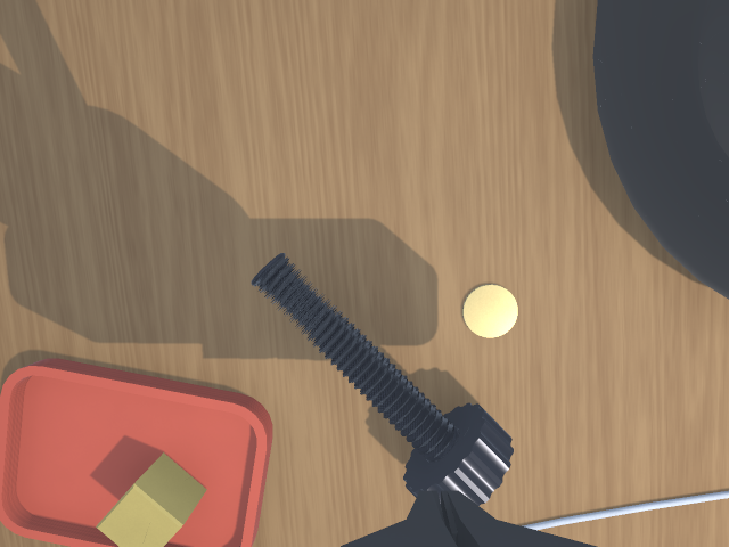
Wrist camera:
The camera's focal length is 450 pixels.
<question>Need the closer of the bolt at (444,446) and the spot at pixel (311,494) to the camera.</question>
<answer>the bolt at (444,446)</answer>
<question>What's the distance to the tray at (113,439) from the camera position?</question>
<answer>22.8 cm</answer>
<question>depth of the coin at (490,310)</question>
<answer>21.2 cm</answer>
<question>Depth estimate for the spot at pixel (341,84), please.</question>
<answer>20.5 cm</answer>
